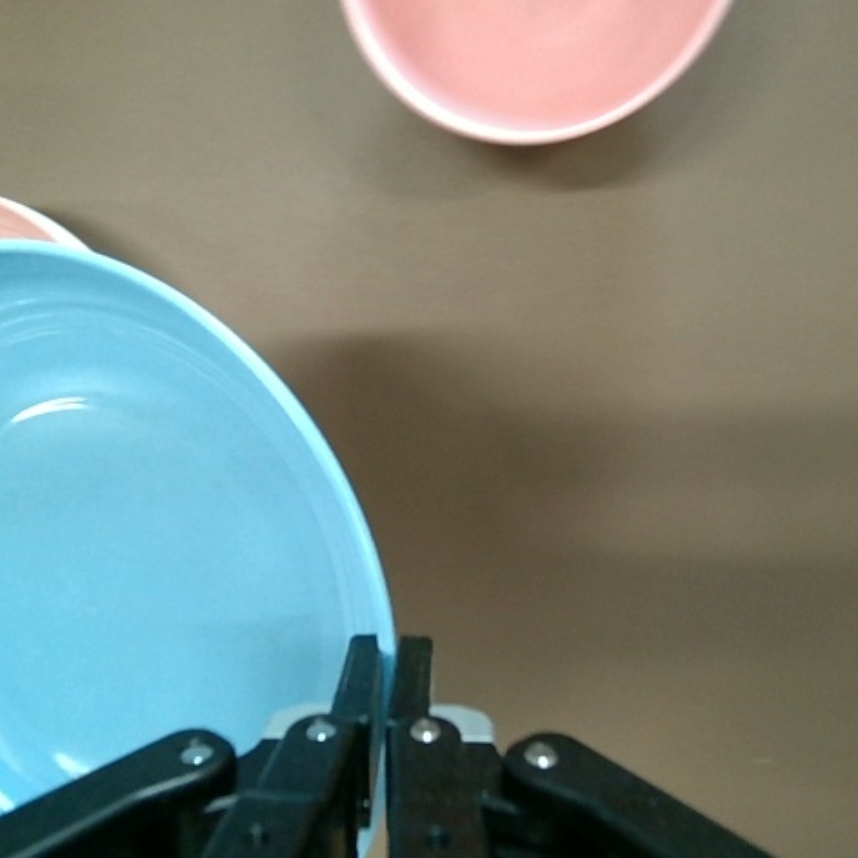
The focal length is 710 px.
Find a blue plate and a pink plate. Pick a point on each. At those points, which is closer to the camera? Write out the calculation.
Blue plate: at (115, 553), depth: about 18.8 cm
Pink plate: at (498, 62), depth: about 27.8 cm
Comparison: 18.8 < 27.8
Answer: blue plate
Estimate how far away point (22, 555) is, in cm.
19.6
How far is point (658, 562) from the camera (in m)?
0.309
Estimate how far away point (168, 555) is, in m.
0.184
